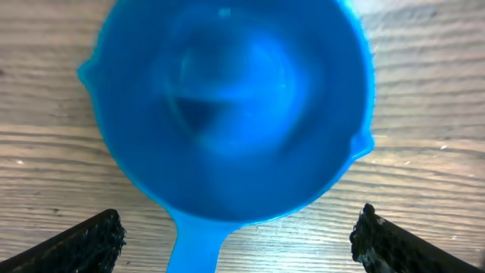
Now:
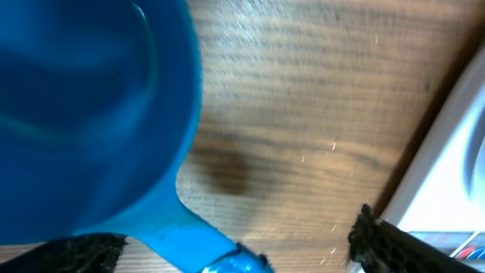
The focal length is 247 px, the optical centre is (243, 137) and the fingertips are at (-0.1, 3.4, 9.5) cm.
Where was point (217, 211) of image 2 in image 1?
[322, 215]
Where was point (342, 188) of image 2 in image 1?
[460, 190]
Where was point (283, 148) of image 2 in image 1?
[384, 150]
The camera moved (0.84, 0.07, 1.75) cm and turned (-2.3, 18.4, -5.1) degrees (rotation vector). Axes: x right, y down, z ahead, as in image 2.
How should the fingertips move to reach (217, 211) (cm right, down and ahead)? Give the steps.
Same point in image 1: (322, 215)
Lens distortion: small
Without the rotation = (322, 215) rotated by (2.3, -18.4, 5.1) degrees = (233, 204)
Disparity in x = 233 - 217 = 16 px
Pixels from centre = 233 - 243 = -10 px
Depth = (focal length * move right - pixels from centre * move ahead) / disparity = (247 * 0.84 - (-10) * 1.75) / 16 = (207.48 - (-17.5)) / 16 = 224.98 / 16 = 14.1 cm
Right of the camera = (x - centre x) * depth / focal length = (217 - 243) * 14.1 / 247 = -1.5 cm
Down from the camera = (y - centre y) * depth / focal length = (211 - 137) * 14.1 / 247 = 4.2 cm
From the fingertips = (right, down, depth) - fingertips = (-1.5, 4.2, 14.1) - (-0.1, 3.4, 9.5) = (-1.4, 0.8, 4.6) cm
If I closed now, would that point be between the fingertips? no
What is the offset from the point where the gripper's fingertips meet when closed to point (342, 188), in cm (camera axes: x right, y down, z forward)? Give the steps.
Same point in image 1: (460, 190)
Lens distortion: small
Without the rotation = (460, 190) rotated by (2.3, -18.4, 5.1) degrees = (343, 183)
Disparity in y = 183 - 188 = -5 px, too small to triangulate
Estimated depth ~ 15.3 cm
Right of the camera = (x - centre x) * depth / focal length = (342 - 243) * 15.3 / 247 = 6.1 cm
Down from the camera = (y - centre y) * depth / focal length = (188 - 137) * 15.3 / 247 = 3.2 cm
From the fingertips = (right, down, depth) - fingertips = (6.1, 3.2, 15.3) - (-0.1, 3.4, 9.5) = (6.2, -0.2, 5.8) cm
If I closed now, would that point be between the fingertips? no
